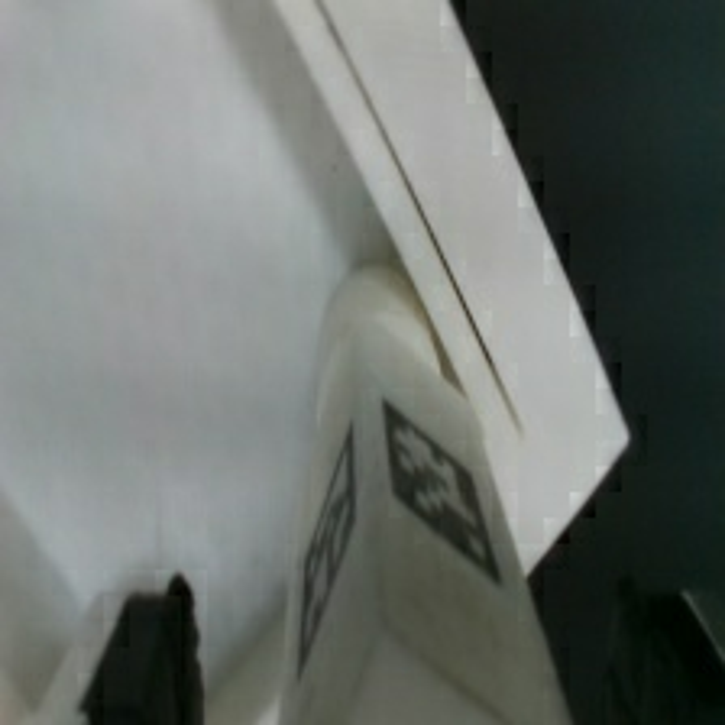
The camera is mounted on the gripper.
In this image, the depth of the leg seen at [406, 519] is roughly 3.0 in.
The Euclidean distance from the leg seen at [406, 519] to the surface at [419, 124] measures 2.4 in.
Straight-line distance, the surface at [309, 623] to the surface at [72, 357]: 4.1 in.
